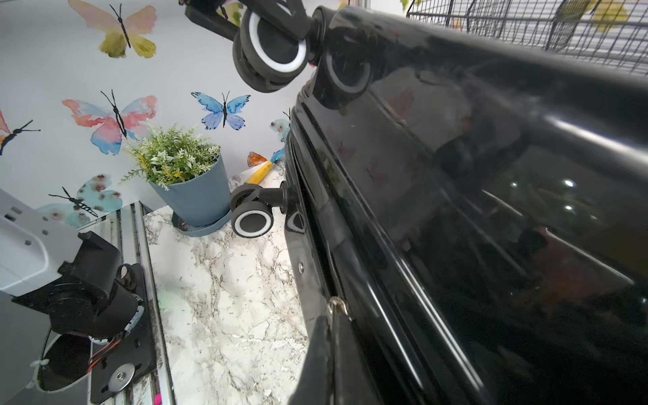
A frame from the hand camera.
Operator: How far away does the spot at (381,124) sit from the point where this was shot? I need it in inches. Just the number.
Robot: 4.0
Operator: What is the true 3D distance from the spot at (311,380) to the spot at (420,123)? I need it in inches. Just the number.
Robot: 3.3
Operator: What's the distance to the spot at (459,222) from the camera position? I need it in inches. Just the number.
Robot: 2.6
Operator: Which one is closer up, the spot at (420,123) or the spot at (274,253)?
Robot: spot at (420,123)
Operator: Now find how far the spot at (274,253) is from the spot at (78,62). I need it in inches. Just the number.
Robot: 19.4
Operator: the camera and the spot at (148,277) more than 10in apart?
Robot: yes
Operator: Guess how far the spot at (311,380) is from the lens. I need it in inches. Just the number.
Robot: 2.5
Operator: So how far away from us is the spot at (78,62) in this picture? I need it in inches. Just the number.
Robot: 16.5
